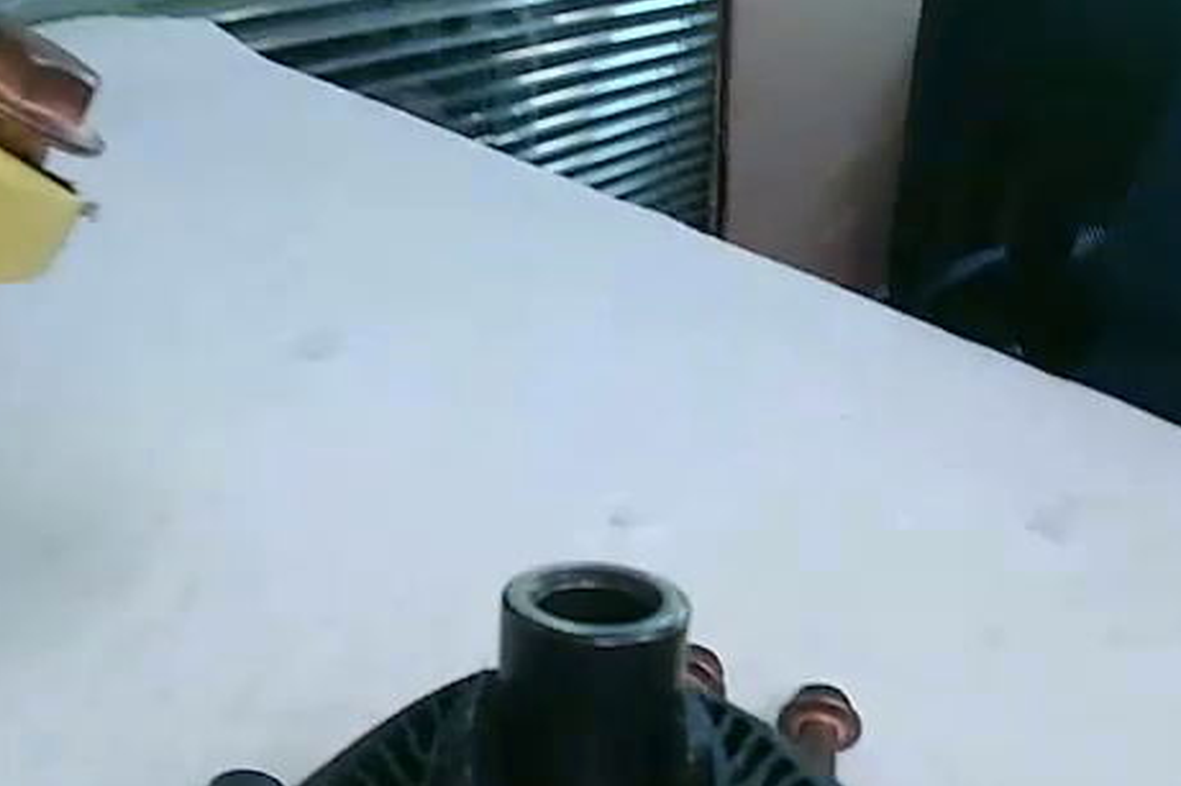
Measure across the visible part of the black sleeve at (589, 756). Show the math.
True size ~ 2.2 cm
Edges: (480, 754), (687, 758)
Apparent size = sqrt((687 - 480)**2 + (758 - 754)**2) = 207 px
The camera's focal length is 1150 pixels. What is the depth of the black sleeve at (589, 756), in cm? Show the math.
Depth = focal length * true size / apparent size = 1150 * 2.2 / 207 = 12.2 cm
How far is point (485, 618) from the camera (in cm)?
30.2
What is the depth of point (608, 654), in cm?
11.6
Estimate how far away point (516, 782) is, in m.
0.12
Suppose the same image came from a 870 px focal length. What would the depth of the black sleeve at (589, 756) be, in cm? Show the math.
Depth = focal length * true size / apparent size = 870 * 2.2 / 207 = 9.2 cm
